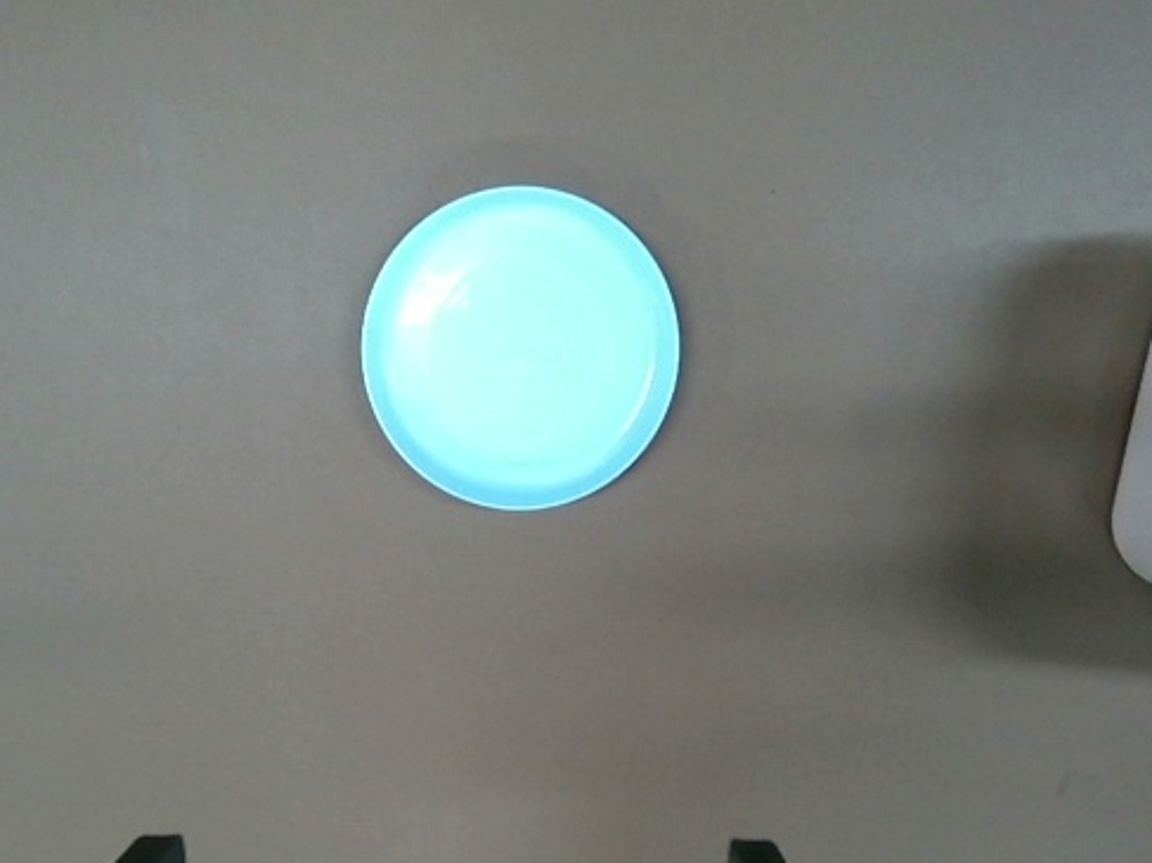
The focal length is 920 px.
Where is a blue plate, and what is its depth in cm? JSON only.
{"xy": [519, 351], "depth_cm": 54.3}
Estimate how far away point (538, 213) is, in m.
0.521
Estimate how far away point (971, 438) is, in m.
0.547
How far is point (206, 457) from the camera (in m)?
0.577
